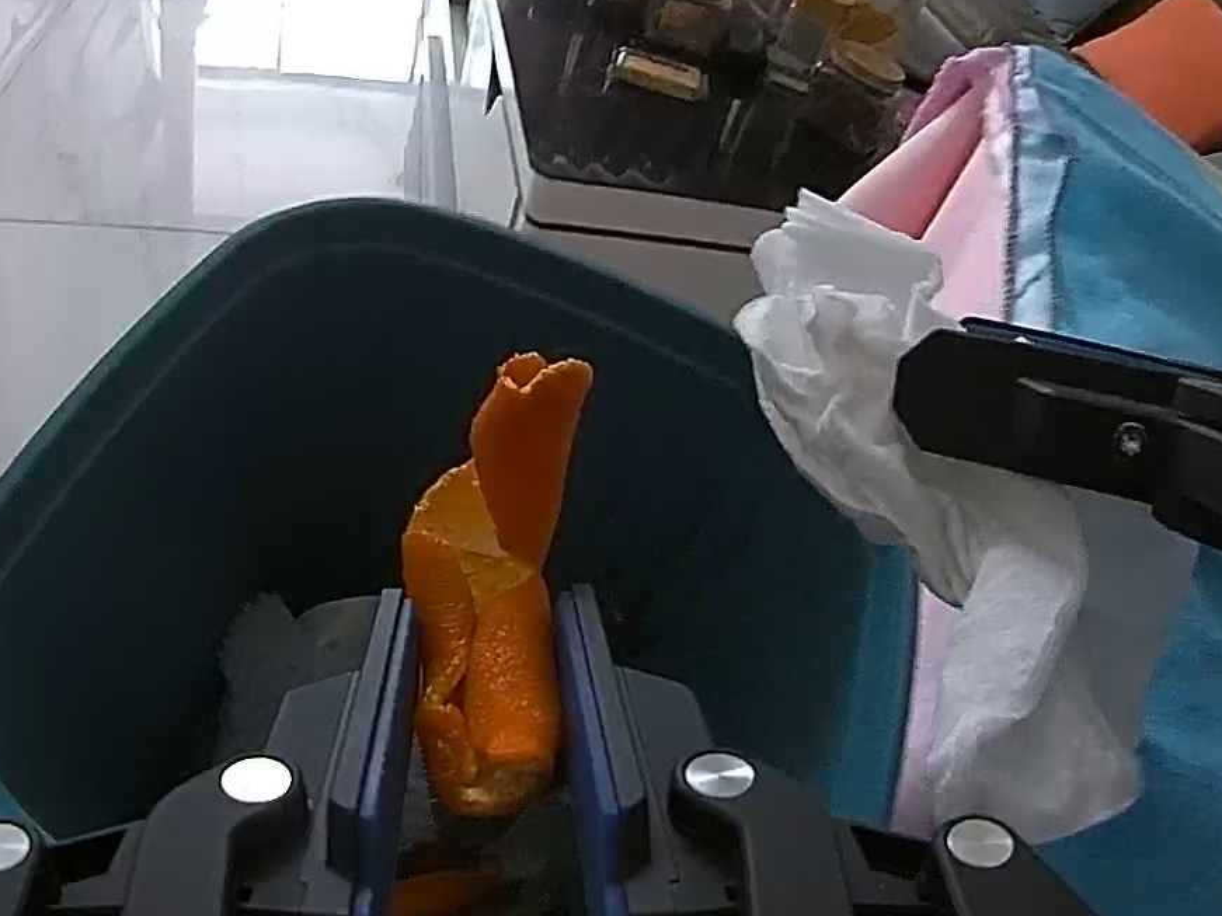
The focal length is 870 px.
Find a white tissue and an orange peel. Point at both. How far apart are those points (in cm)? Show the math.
White tissue: pixel (1044, 678), depth ≈ 10.3 cm
Orange peel: pixel (474, 544), depth ≈ 13.6 cm
Difference in the image plane ≈ 8.7 cm
Depth difference = 13.6 - 10.3 = 3.3 cm
Total distance = √(difference in the image plane² + depth difference²) = √(8.7² + 3.3²) = 9.3 cm
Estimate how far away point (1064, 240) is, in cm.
19.2
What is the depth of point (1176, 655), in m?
0.111
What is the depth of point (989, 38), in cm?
137.7
